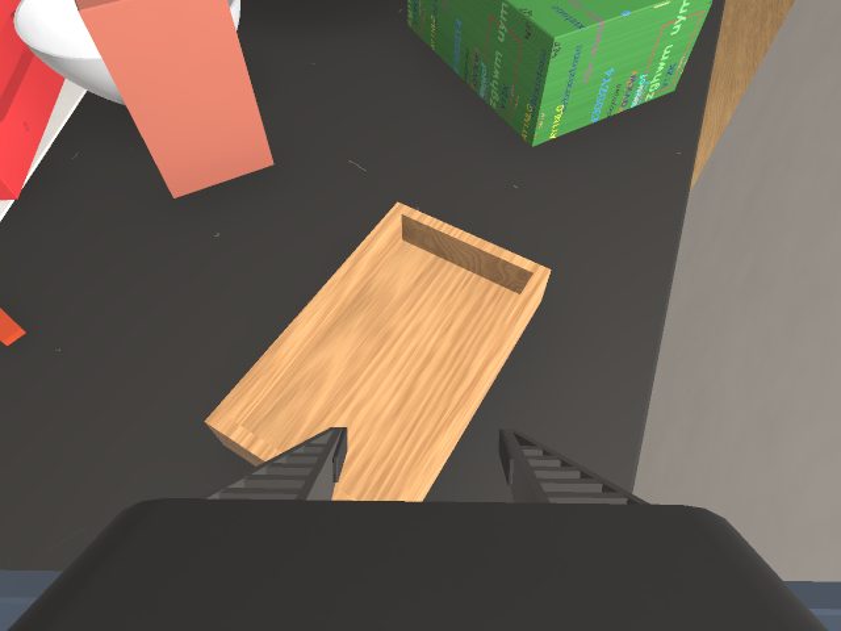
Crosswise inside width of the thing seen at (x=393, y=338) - 76 mm
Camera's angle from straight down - 34 degrees
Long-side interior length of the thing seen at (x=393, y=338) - 133 mm
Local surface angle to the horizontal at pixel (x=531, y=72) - 90 degrees
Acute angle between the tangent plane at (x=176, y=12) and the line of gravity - 0 degrees
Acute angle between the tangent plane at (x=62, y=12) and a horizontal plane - 66 degrees
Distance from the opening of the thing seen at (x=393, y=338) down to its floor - 20 mm
